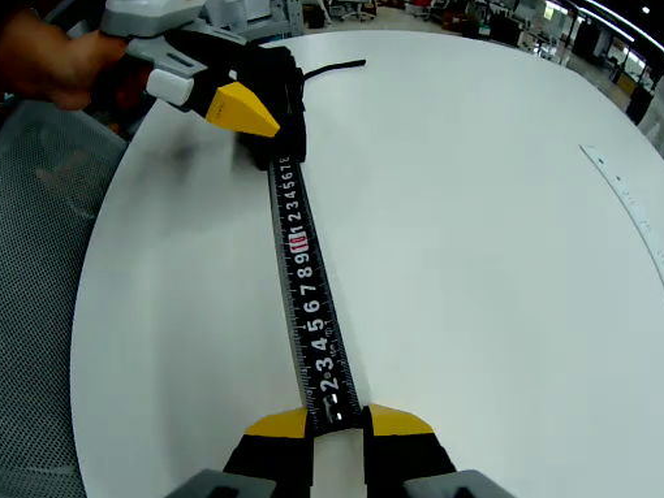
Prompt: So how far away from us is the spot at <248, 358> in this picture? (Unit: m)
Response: 0.134

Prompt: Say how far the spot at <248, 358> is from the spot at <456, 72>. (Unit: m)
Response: 0.438

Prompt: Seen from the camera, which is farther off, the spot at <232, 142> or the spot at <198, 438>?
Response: spot at <232, 142>

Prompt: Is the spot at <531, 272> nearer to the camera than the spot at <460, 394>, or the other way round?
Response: spot at <460, 394>

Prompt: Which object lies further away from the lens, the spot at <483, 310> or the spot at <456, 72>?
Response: spot at <456, 72>

